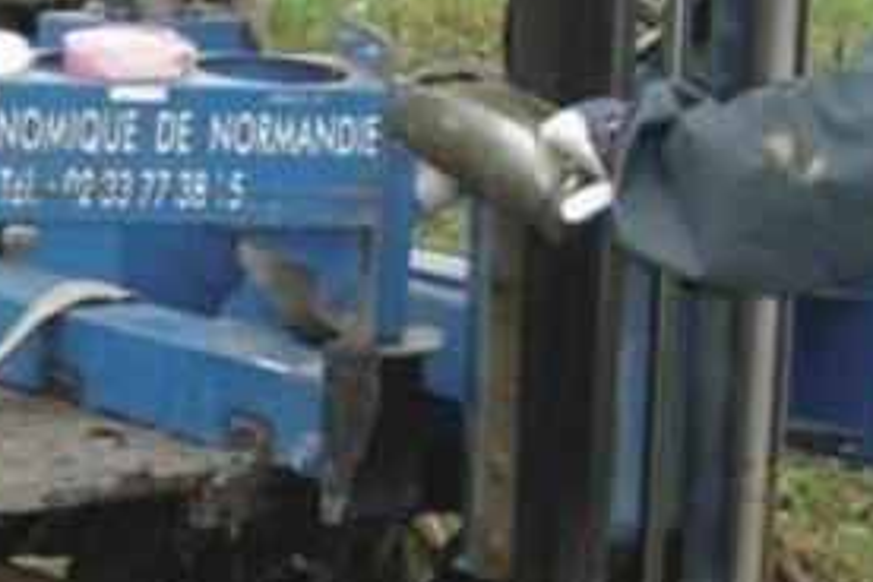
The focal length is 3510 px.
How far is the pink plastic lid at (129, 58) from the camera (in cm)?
402.3
